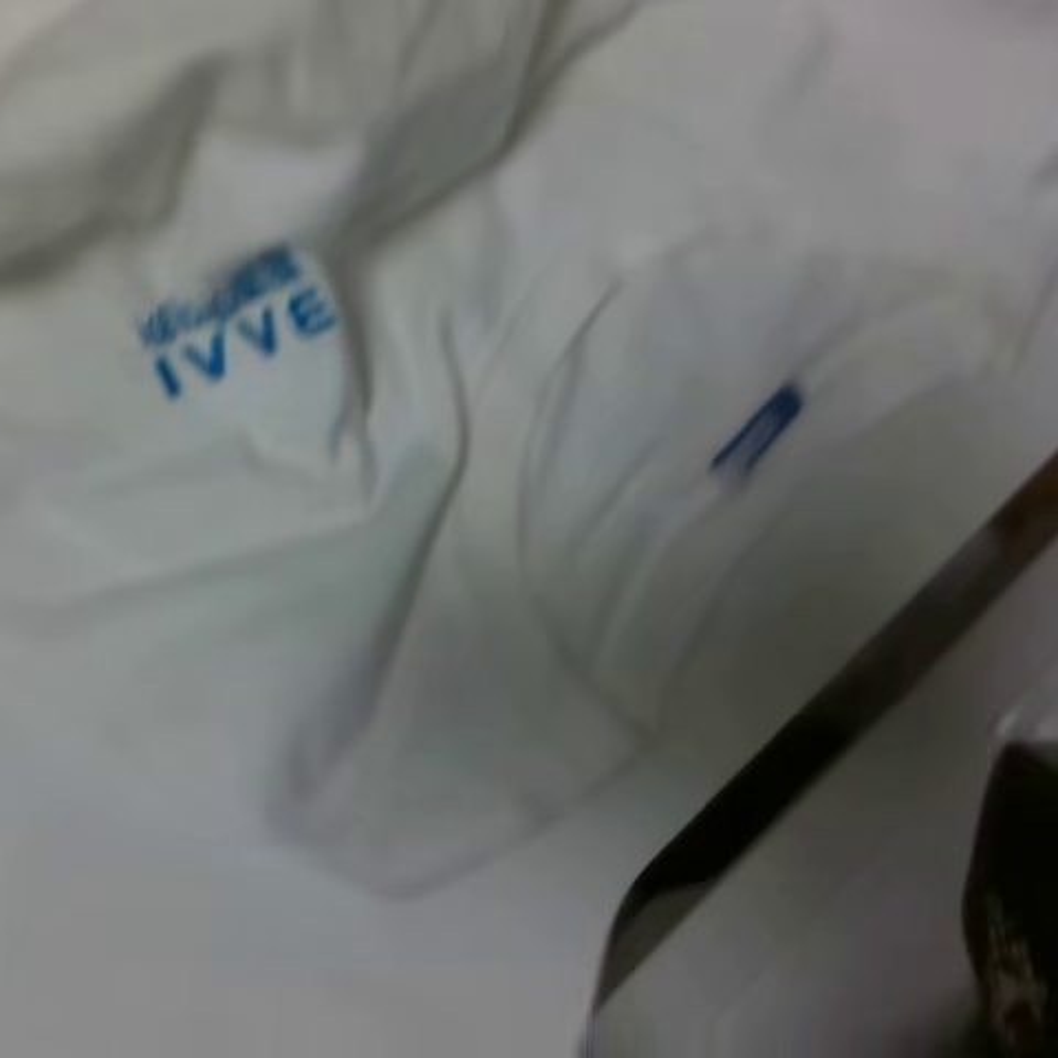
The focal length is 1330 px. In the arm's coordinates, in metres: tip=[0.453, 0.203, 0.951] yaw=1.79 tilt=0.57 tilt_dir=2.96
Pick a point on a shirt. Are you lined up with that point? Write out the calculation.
Shirt: pixel (307, 530)
Spot straight below the gripper: (164, 756)
Error right in the picture ≈ 0.035 m
Error up in the picture ≈ 0.058 m
Picture right, in the arm's axes = (cos(yaw), sin(yaw)) = (cos(1.79), sin(1.79)) = (-0.217, 0.976)
Picture up, in the arm's axes = (-sin(yaw), cos(yaw)) = (-0.976, -0.217)
Move = error right × picture right + error up × picture up = 0.035 × (-0.217, 0.976) + 0.058 × (-0.976, -0.217) = (-0.064, 0.022) m
Target = tip + move = (0.453, 0.203) + (-0.064, 0.022) = (0.389, 0.225) m
Length of the move = √((-0.064)² + 0.022²) = 0.068 m
Lined up (within 0.02 m)? 0.068 ≥ 0.02, so no
